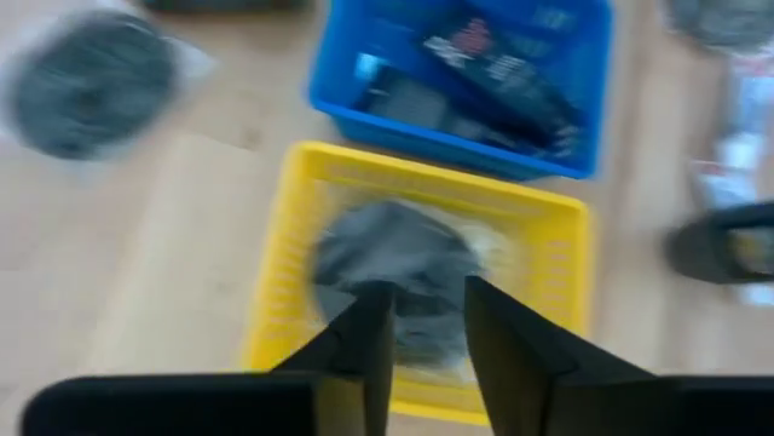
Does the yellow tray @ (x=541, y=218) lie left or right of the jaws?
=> Right.
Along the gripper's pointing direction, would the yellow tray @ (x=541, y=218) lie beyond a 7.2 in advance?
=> No.
